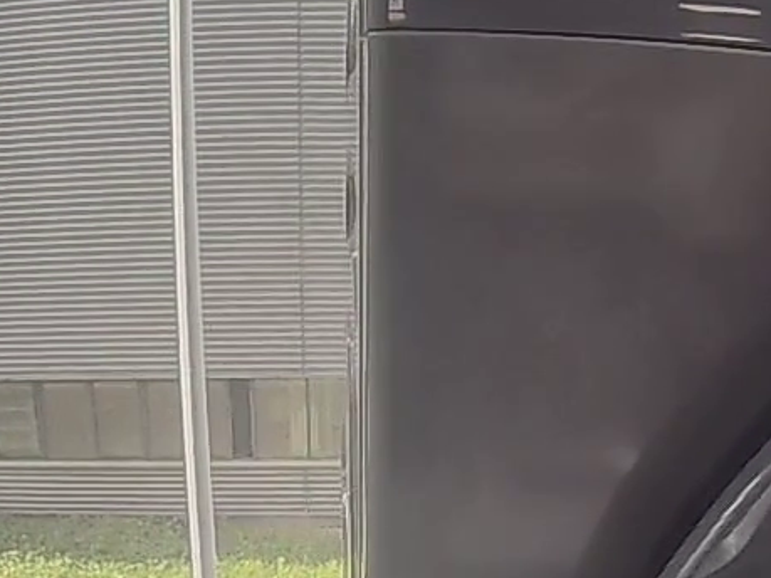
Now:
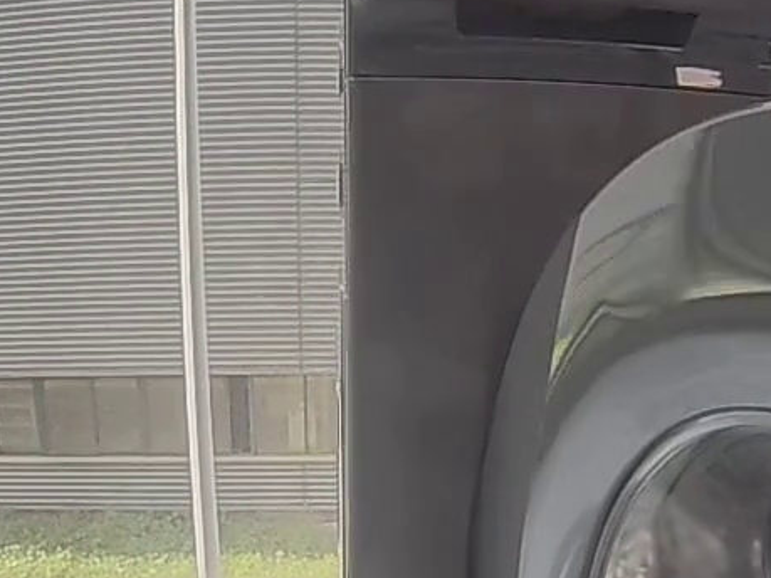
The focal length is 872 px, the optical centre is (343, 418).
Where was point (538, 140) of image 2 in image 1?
[710, 150]
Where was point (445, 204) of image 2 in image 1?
[546, 261]
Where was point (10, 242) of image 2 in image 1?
out of view
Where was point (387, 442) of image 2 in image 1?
out of view
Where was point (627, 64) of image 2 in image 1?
out of view
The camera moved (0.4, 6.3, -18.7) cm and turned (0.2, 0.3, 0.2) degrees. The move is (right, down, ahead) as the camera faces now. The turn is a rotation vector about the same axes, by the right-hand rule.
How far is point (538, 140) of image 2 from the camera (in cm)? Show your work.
Match in image 1: (710, 150)
Lens distortion: too large to triangulate
Estimated depth: about 41.1 cm
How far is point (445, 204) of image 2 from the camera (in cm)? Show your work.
Match in image 1: (546, 261)
Lens distortion: small
Corrected for the turn = (546, 261) rotated by (-0.2, -0.3, -0.2) degrees = (541, 264)
Parallax in x = 541 - 445 = 96 px
Pixels from centre = 541 - 343 = 198 px
Depth = (focal length * move right - pixels from centre * move ahead) / parallax = (872 * 0.4 - 198 * (-18.7)) / 96 = (348.8 - (-3702.6)) / 96 = 4051.4 / 96 = 42.2 cm
